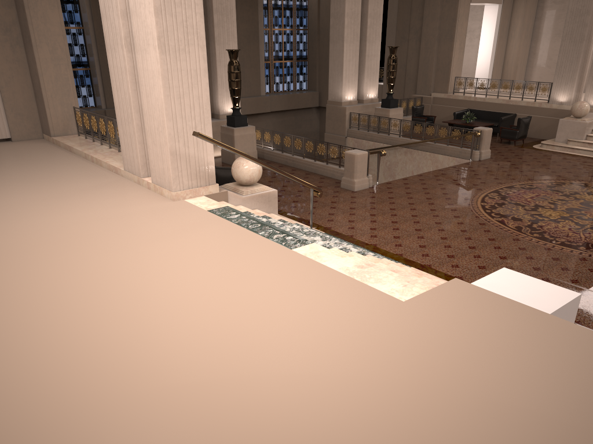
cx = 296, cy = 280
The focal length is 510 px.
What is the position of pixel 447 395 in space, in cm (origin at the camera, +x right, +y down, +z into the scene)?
(98, 74, 329)

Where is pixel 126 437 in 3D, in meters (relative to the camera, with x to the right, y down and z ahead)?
(-0.98, 0.91, 2.95)

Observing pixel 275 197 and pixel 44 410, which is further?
pixel 275 197

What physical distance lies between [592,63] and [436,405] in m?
16.1

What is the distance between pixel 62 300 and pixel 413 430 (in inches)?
127

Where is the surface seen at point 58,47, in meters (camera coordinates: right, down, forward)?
(-4.98, -4.89, 10.69)

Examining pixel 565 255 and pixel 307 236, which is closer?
pixel 307 236

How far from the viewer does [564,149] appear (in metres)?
15.0

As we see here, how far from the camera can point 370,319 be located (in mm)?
4174

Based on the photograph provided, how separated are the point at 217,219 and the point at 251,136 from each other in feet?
24.7

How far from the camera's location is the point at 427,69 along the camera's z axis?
64.3 ft

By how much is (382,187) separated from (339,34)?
7653mm

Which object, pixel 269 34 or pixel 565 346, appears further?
pixel 269 34

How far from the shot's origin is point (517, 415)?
10.2 ft

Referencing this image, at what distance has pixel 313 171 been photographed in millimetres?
12739

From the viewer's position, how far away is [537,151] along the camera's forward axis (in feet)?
49.3

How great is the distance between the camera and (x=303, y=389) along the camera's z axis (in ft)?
11.0

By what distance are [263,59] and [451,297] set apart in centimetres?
2054

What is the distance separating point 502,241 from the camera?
840 centimetres

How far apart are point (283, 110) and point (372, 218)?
16.3 m

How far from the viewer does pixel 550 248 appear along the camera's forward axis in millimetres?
8142

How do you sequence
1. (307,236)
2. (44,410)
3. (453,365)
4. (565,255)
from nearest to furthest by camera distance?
1. (44,410)
2. (453,365)
3. (307,236)
4. (565,255)

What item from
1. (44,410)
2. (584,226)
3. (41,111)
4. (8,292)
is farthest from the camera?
(41,111)
